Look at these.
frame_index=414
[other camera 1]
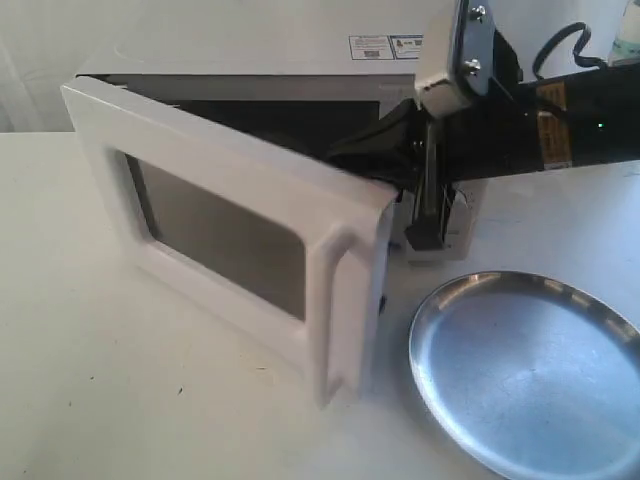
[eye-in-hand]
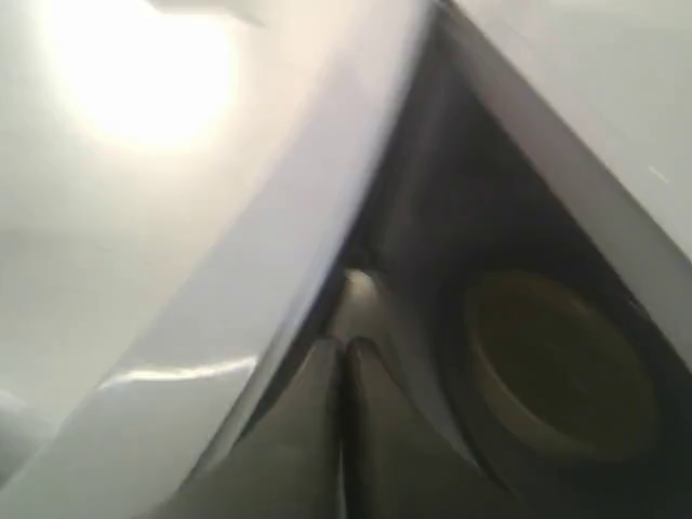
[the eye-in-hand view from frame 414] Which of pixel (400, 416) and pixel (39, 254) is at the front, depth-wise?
Pixel (400, 416)
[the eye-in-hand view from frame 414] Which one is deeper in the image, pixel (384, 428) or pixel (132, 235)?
Pixel (132, 235)
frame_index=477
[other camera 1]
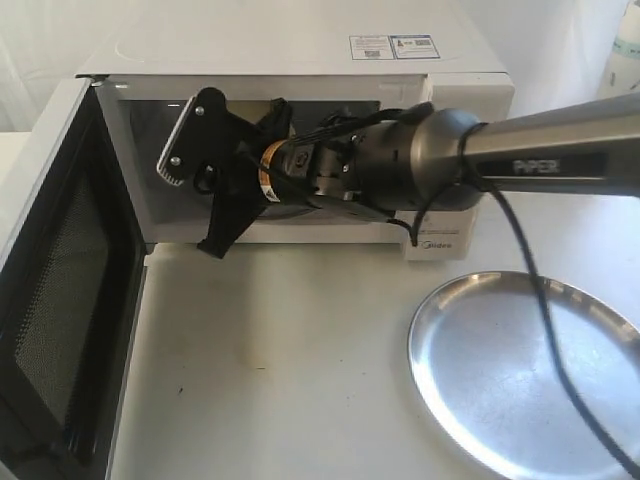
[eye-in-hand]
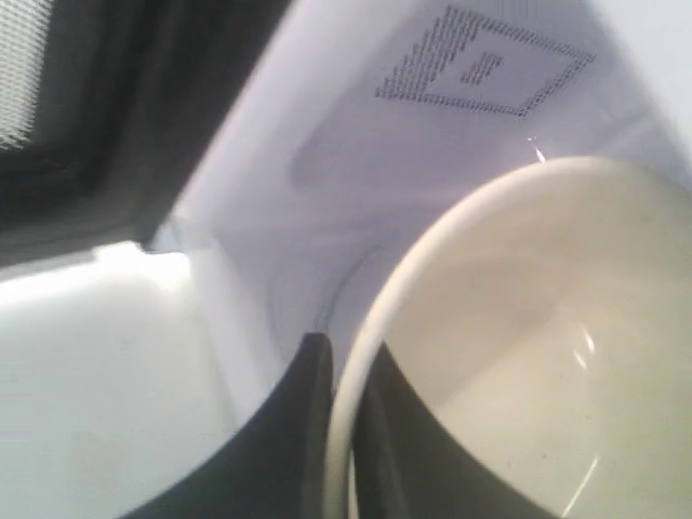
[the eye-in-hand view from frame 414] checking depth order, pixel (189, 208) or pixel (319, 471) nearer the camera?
Pixel (319, 471)
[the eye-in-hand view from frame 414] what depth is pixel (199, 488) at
6.3 centimeters
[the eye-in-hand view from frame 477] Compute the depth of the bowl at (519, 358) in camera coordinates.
15.7 centimeters
